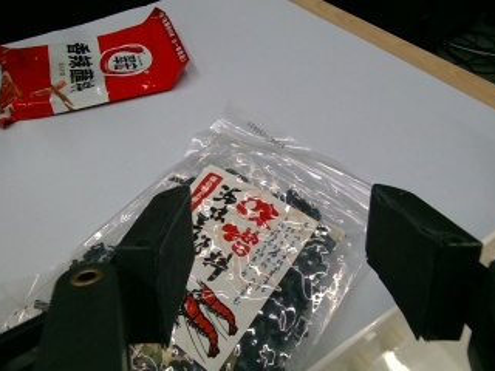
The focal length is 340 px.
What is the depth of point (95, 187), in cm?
29.3
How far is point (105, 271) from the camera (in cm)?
6.5
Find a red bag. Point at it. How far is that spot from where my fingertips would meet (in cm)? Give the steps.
Where the fingertips would meet: at (278, 205), depth ≈ 11.2 cm
Red bag: at (62, 78), depth ≈ 38.7 cm
Ahead = object depth − fingertip depth = 38.7 − 11.2 = 27.5 cm
Right of the fingertips ≈ -22.7 cm
Down from the fingertips ≈ -13.1 cm
Distance = √(ahead² + right² + down²) = √(27.5² + (-22.7)² + (-13.1)²) = 38.0 cm
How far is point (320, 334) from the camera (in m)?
0.205
